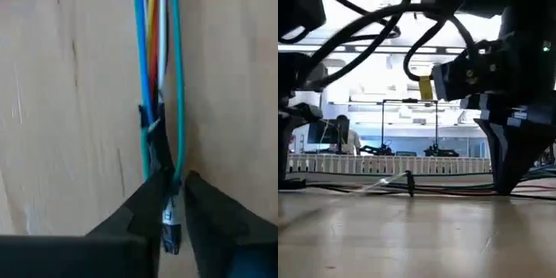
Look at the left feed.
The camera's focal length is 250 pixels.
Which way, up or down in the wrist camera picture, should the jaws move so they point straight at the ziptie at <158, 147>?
Up.
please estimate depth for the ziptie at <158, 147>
10.6 centimeters.
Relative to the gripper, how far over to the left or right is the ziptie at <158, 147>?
0.6 centimeters left.
